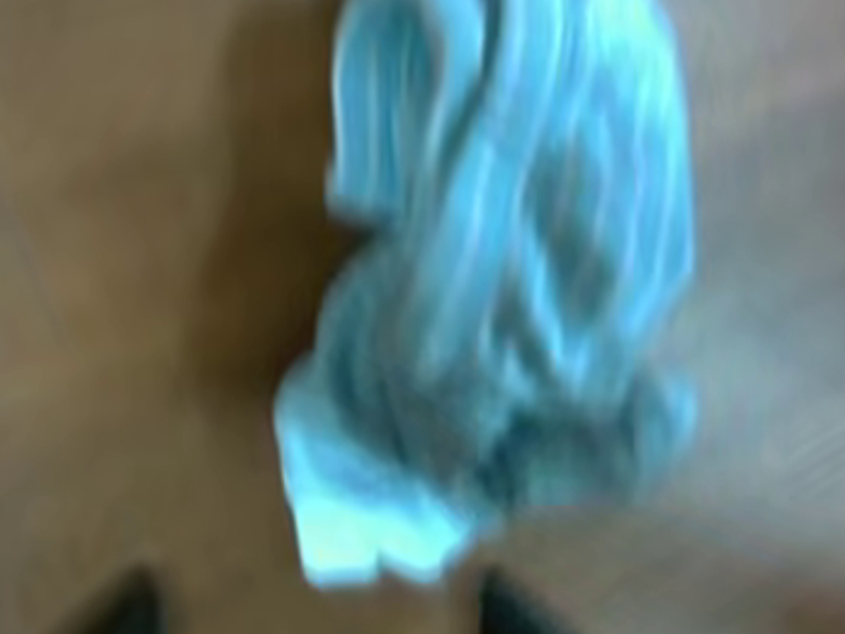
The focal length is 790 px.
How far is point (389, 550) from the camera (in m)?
0.251
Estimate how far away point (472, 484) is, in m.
0.231
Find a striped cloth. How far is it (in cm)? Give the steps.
Location: (477, 406)
Opposite edges: (350, 263), (690, 263)
Size in pixels = 690 − 350 = 340 px
Actual size ≈ 8.9 cm
Depth = focal length × actual size / size in pixels = 790 × 8.9 / 340 = 20.7 cm
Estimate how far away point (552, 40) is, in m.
0.180
